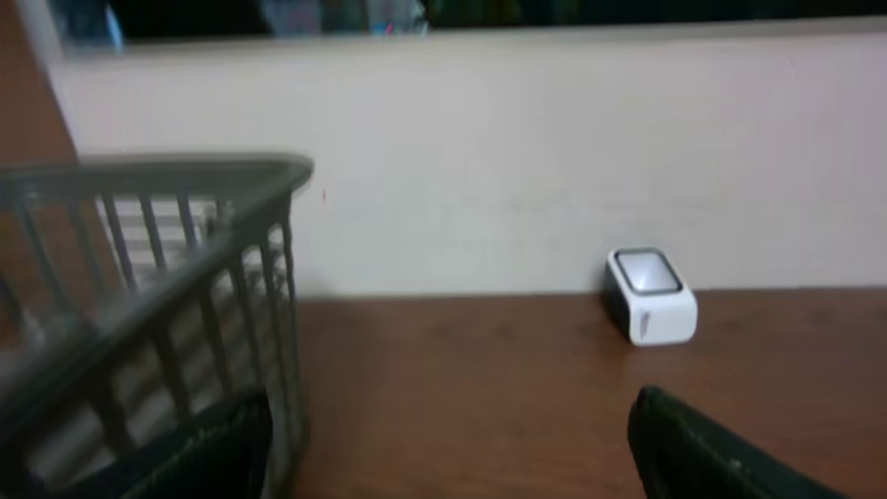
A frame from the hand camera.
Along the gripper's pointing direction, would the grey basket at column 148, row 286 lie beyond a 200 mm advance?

no

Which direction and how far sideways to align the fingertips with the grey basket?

From here, 117 mm left.

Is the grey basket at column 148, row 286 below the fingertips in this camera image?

No.

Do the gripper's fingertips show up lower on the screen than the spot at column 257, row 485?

No.

